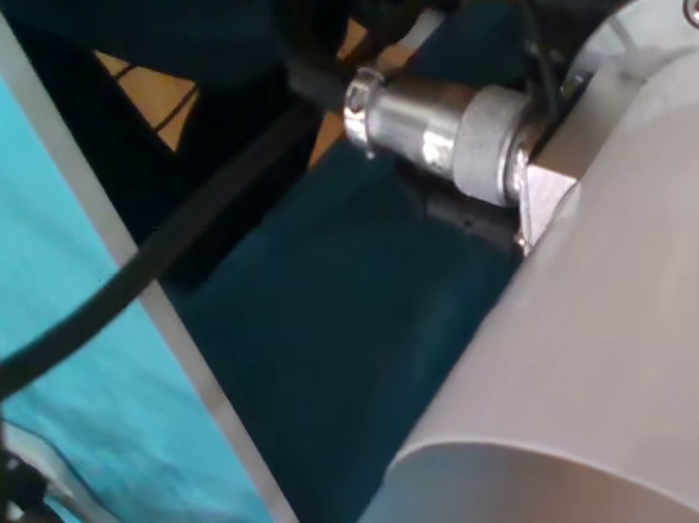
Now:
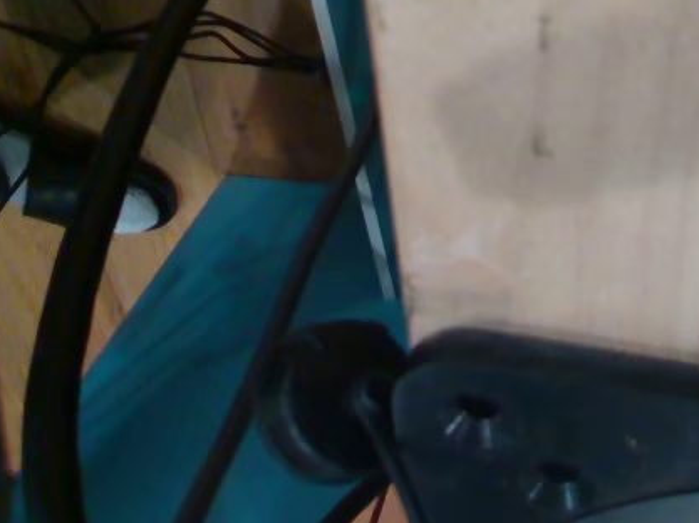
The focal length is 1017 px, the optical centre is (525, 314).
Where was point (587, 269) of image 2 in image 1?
out of view
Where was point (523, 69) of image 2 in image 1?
out of view
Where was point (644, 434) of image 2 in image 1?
out of view
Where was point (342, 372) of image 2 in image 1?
out of view
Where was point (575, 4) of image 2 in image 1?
out of view
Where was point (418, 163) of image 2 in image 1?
out of view
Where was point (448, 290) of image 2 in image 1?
out of view
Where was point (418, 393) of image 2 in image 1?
out of view
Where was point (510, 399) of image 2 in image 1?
out of view
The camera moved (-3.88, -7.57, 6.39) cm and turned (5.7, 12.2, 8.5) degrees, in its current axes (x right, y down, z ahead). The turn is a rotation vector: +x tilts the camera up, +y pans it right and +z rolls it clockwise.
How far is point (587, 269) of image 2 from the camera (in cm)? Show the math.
Same point in image 1: out of view, so can't triangulate
Depth by eye ≈ 12.1 cm
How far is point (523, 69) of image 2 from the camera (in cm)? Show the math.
Same point in image 1: out of view, so can't triangulate
Depth by eye ≈ 10.4 cm
